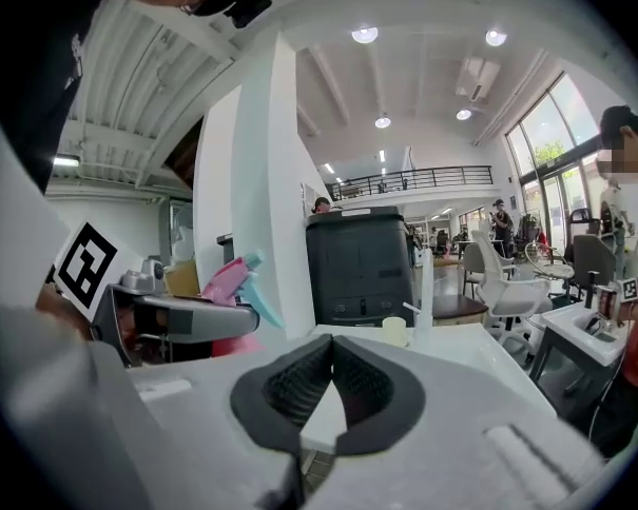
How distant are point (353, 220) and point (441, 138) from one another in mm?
6637

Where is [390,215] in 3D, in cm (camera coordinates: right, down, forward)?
(33.9, -19.0, 70.3)

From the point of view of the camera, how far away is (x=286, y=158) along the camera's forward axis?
0.627 meters

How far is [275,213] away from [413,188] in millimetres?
5912

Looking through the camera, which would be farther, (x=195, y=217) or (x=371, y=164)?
(x=371, y=164)

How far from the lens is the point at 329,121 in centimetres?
437.8

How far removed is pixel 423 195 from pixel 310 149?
4.466m

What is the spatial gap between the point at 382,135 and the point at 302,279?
20.794ft

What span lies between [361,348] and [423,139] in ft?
22.959

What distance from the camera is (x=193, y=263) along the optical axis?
1.189 metres

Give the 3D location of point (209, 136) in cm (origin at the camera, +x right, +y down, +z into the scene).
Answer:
(-103.9, -111.0, 113.9)

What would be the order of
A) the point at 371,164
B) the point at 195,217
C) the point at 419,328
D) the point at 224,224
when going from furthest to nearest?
the point at 371,164 → the point at 224,224 → the point at 195,217 → the point at 419,328

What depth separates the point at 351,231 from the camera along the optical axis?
0.755 meters

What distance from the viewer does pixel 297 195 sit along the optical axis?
28.13 inches

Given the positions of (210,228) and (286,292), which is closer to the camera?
(286,292)

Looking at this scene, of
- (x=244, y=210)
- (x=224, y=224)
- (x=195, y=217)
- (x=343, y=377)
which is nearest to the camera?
(x=343, y=377)

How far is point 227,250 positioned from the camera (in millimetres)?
1089

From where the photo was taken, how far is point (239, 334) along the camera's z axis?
0.121m

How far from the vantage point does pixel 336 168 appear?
5.987 meters

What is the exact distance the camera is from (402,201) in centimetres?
499.1

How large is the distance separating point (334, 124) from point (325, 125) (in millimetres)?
321

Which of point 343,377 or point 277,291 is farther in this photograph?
point 277,291

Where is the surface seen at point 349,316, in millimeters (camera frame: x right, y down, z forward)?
(155, 316, 772)
